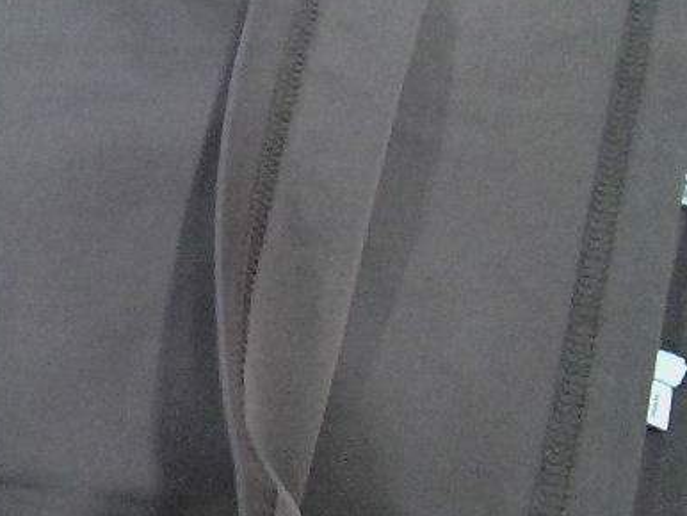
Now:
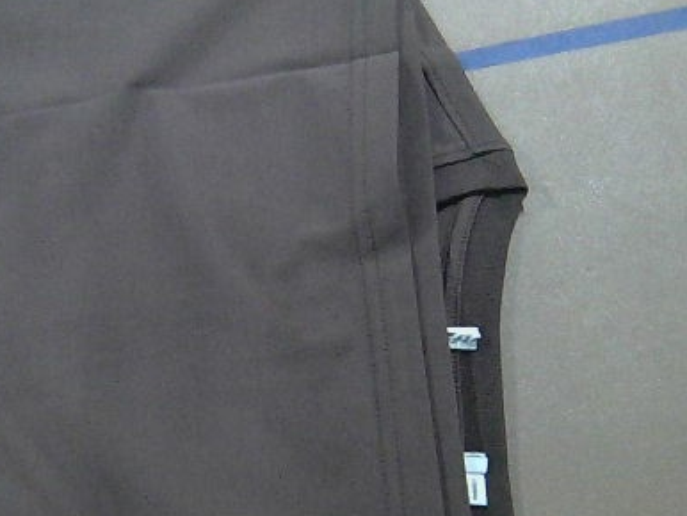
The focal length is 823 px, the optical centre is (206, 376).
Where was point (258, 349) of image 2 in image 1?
[400, 117]
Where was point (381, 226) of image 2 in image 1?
[626, 8]
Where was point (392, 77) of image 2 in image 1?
out of view
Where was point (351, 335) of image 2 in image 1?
[540, 140]
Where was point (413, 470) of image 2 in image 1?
[578, 351]
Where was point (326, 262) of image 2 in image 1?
[533, 30]
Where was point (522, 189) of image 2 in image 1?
out of view
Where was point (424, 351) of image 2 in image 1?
[639, 195]
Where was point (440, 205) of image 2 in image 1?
out of view
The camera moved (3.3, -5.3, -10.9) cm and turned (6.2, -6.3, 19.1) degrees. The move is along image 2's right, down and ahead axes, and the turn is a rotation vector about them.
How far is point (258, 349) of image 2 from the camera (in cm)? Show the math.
Match in image 1: (400, 117)
Lens distortion: small
With the camera's turn undone = (400, 117) rotated by (-6.2, 6.3, -19.1) degrees = (407, 142)
Parallax in y = 142 - 349 = -207 px
Pixels from centre = 142 - 376 = -234 px
Depth = (focal length * move down - pixels from centre * move ahead) / parallax = (823 * (-5.3) - (-234) * (-10.9)) / (-207) = (-4361.9 - 2550.6) / (-207) = -6912.5 / (-207) = 33.4 cm
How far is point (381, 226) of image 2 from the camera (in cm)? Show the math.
Match in image 1: (626, 8)
Lens distortion: small
With the camera's turn undone = (626, 8) rotated by (-6.2, 6.3, -19.1) degrees = (587, -38)
Parallax in y = -38 - 226 = -264 px
Pixels from centre = -38 - 376 = -414 px
Depth = (focal length * move down - pixels from centre * move ahead) / parallax = (823 * (-5.3) - (-414) * (-10.9)) / (-264) = (-4361.9 - 4512.6) / (-264) = -8874.5 / (-264) = 33.6 cm
